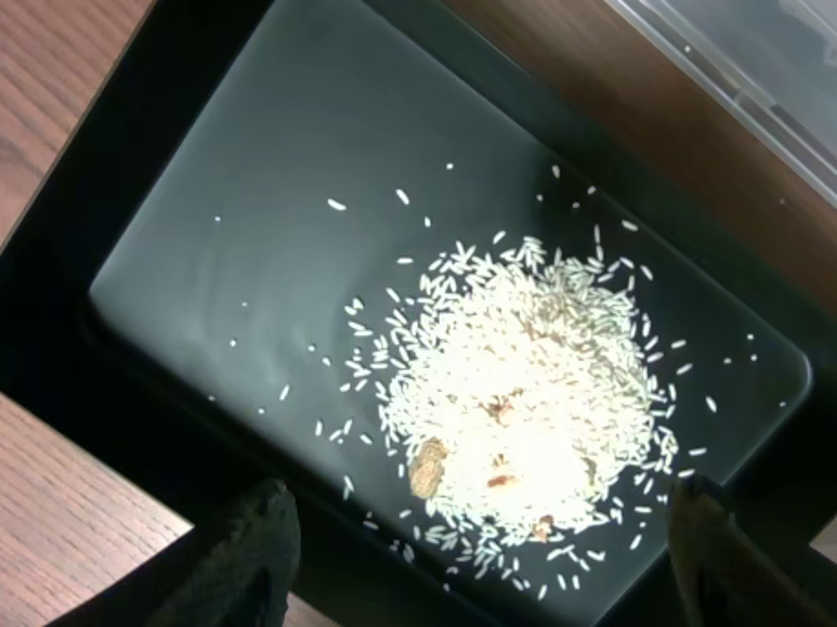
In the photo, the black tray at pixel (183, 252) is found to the left of the gripper.
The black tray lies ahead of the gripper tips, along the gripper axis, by 13.9 cm.
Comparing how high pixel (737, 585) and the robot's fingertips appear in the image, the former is lower.
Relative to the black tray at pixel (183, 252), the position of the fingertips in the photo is lower.
